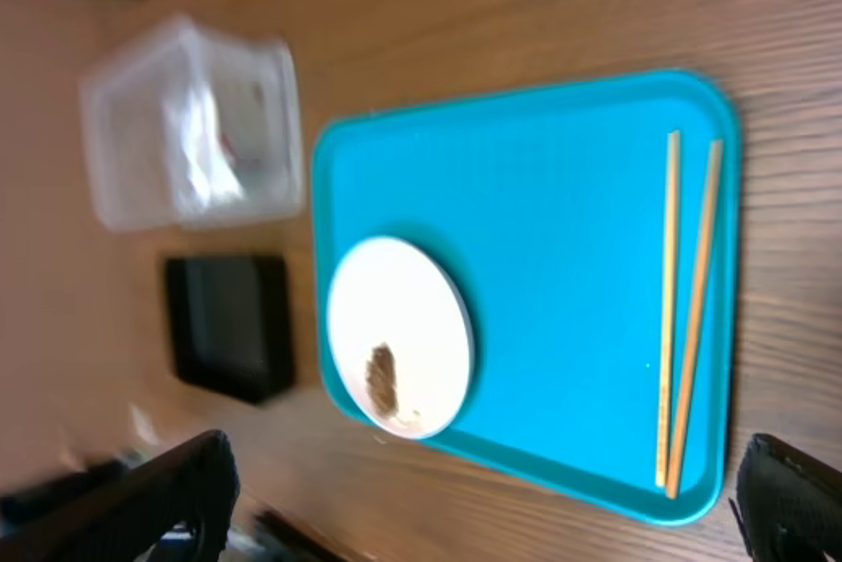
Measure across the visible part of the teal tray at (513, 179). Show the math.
True size: about 31.0 cm
Opposite edges: (518, 474), (528, 89)
Size in pixels = sqrt((528 - 518)^2 + (474 - 89)^2) = 385 px
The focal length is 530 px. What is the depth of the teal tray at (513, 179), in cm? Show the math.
Depth = focal length * true size / size in pixels = 530 * 31.0 / 385 = 42.7 cm
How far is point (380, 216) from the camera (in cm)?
52.4
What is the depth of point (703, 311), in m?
0.342
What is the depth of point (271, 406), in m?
0.695
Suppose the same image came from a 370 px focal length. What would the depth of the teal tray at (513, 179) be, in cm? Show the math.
Depth = focal length * true size / size in pixels = 370 * 31.0 / 385 = 29.8 cm
